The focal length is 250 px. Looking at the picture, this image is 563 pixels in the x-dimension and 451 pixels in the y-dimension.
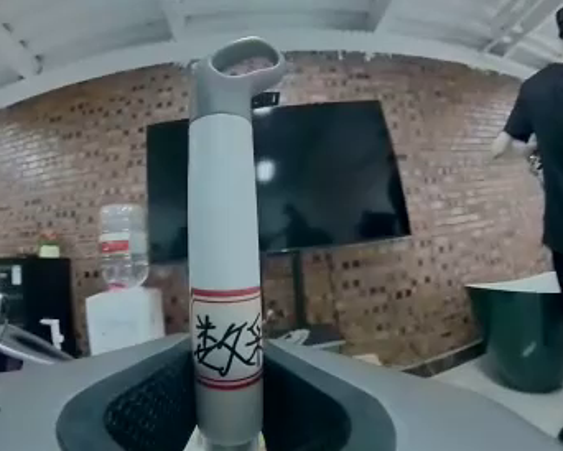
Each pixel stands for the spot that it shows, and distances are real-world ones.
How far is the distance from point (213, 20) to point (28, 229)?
234.2 cm

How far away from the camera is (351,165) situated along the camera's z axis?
1.22 meters

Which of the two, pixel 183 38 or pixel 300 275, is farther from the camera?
pixel 183 38

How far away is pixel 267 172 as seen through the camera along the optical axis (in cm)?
118.3

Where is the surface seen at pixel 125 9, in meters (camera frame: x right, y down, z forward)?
(-1.199, -1.772, 1.344)

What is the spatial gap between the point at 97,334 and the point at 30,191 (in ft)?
4.46

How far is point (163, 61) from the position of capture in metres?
1.59

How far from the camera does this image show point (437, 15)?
1.87 meters

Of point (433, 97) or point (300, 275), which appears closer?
point (300, 275)

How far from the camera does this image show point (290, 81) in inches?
67.09

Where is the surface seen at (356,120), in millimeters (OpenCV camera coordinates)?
(407, -541, 1250)

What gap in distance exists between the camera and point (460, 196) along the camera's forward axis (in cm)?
180.6

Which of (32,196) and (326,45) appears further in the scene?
(326,45)

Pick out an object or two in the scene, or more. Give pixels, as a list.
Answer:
- broom handle [219, 214]

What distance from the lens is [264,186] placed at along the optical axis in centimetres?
117.7

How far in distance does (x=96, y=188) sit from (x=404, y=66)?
267.6 centimetres

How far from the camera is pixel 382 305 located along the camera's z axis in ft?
5.39

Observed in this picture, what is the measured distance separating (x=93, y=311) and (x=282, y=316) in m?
1.09
